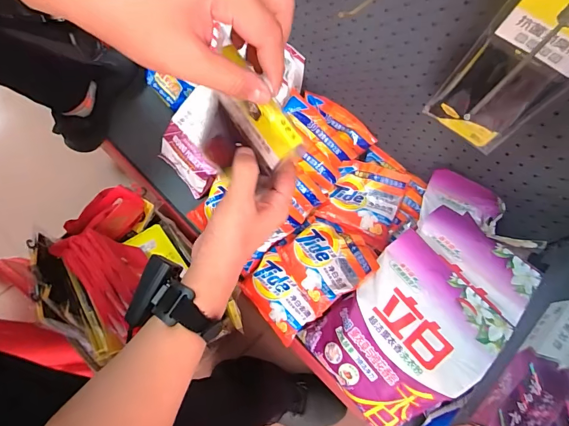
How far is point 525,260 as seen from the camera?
0.617 meters

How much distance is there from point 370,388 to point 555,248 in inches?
15.14

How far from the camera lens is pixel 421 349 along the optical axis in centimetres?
63.2

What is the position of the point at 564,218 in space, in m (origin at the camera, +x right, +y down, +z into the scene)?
(0.427, 0.008, 0.568)

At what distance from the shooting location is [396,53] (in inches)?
23.51

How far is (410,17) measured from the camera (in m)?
0.539

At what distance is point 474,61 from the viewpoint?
45.3cm

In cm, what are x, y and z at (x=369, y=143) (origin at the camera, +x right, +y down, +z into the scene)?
(18.0, -14.7, 78.5)

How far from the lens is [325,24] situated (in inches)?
26.33

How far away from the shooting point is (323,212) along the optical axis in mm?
748

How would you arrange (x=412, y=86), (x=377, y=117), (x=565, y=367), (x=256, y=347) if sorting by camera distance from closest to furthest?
1. (x=565, y=367)
2. (x=412, y=86)
3. (x=377, y=117)
4. (x=256, y=347)

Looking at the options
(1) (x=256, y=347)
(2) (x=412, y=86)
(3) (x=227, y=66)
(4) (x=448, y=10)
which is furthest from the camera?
(1) (x=256, y=347)

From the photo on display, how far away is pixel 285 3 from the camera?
0.793 feet

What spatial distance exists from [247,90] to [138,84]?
2.607ft

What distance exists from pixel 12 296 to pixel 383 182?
902 mm

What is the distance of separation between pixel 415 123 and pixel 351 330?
0.387 metres

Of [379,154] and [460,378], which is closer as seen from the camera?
[460,378]

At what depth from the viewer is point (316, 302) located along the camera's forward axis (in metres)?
0.709

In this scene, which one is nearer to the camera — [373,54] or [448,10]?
[448,10]

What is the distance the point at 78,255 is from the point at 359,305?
492mm

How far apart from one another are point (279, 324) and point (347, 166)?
1.111 feet

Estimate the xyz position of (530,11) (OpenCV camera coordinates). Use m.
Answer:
(0.240, -0.197, 0.364)
